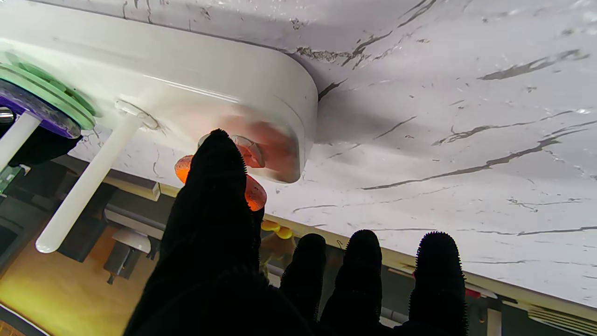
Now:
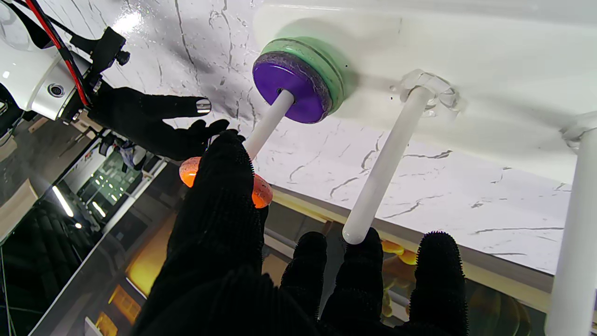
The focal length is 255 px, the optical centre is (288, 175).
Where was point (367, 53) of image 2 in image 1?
[78, 82]
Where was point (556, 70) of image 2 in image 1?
[180, 108]
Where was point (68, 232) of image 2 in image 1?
out of view
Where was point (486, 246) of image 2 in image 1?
[305, 219]
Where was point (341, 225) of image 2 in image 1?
hidden
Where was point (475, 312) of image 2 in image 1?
[332, 270]
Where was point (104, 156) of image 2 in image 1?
out of view
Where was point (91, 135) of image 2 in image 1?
out of view
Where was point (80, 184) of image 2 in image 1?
out of view
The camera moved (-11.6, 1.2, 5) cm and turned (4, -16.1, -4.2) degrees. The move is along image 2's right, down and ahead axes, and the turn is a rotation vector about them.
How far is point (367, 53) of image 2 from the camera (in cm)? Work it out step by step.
Same point in image 1: (78, 82)
Lens distortion: small
Without the rotation = (78, 82) rotated by (-4, 16.1, 4.2) degrees = (186, 104)
Shift in x = 186 - 367 = -181 px
Pixels from centre = 186 - 288 = -102 px
Depth = (focal length * move right - pixels from centre * move ahead) / shift = (255 * (-11.6) - (-102) * 5) / (-181) = (-2958 - (-510)) / (-181) = -2448 / (-181) = 13.5 cm
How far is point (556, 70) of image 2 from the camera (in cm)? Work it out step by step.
Same point in image 1: (180, 108)
Lens distortion: too large to triangulate
Estimated depth ≈ 9.4 cm
